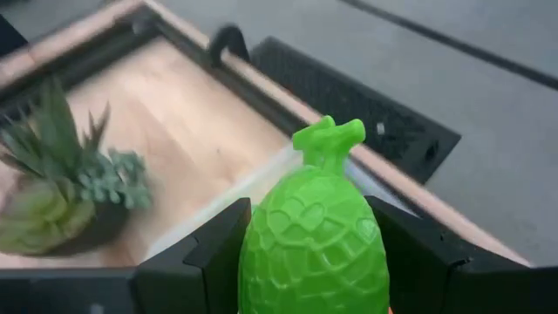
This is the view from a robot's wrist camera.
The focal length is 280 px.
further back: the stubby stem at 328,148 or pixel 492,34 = pixel 492,34
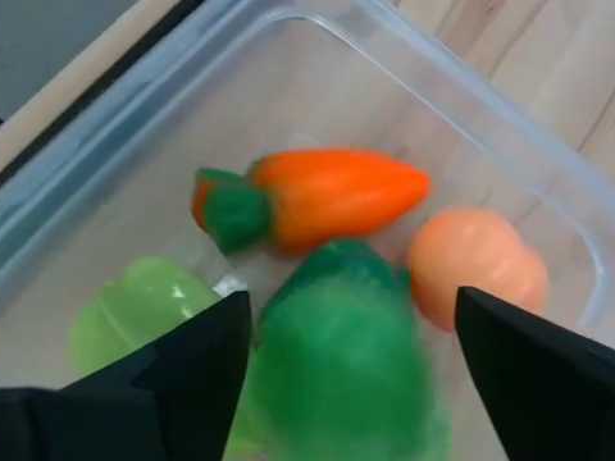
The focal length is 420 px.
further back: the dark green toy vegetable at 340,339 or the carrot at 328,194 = the carrot
